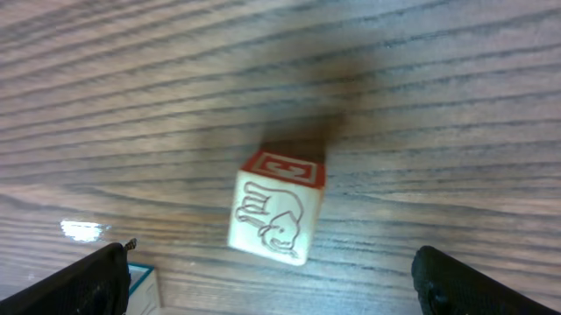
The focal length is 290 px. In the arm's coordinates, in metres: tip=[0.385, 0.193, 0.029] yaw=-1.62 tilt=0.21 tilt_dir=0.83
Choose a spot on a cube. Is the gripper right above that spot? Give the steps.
Cube: at (281, 180)
Where the gripper would land: (280, 249)
Gap right in the picture ≈ 0.000 m
Gap up in the picture ≈ 0.026 m
Picture right, in the arm's axes = (cos(yaw), sin(yaw)) = (cos(-1.62), sin(-1.62)) = (-0.049, -0.999)
Picture up, in the arm's axes = (-sin(yaw), cos(yaw)) = (0.999, -0.049)
Move = gap right × picture right + gap up × picture up = 0.000 × (-0.049, -0.999) + 0.026 × (0.999, -0.049) = (0.026, -0.001) m
Target = tip + move = (0.385, 0.193) + (0.026, -0.001) = (0.411, 0.192) m
Length of the move = √(0.026² + (-0.001)²) = 0.026 m
Lined up (within 0.02 m)? 0.026 ≥ 0.02, so no
